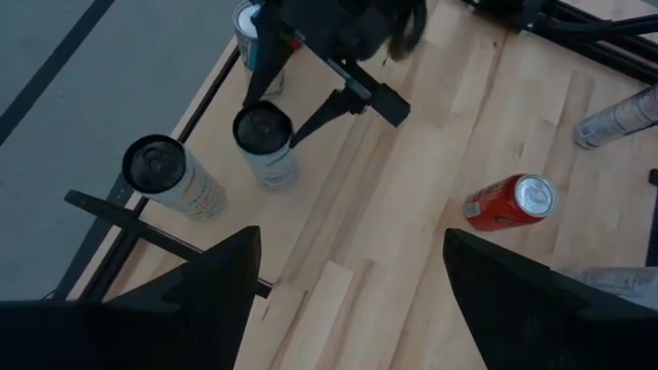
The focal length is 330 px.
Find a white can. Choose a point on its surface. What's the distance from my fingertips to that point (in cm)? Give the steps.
Where the fingertips would meet: at (362, 246), depth ≈ 11.0 cm
White can: at (166, 174), depth ≈ 28.7 cm
Forward = object depth - fingertip depth = 28.7 - 11.0 = 17.7 cm
Right of the fingertips ≈ -15.3 cm
Down from the fingertips ≈ -3.1 cm
Straight-line distance = √(forward² + right² + down²) = √(17.7² + (-15.3)² + (-3.1)²) = 23.6 cm
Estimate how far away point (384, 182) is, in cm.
51.8
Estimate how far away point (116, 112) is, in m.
1.333
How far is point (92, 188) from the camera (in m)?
1.248
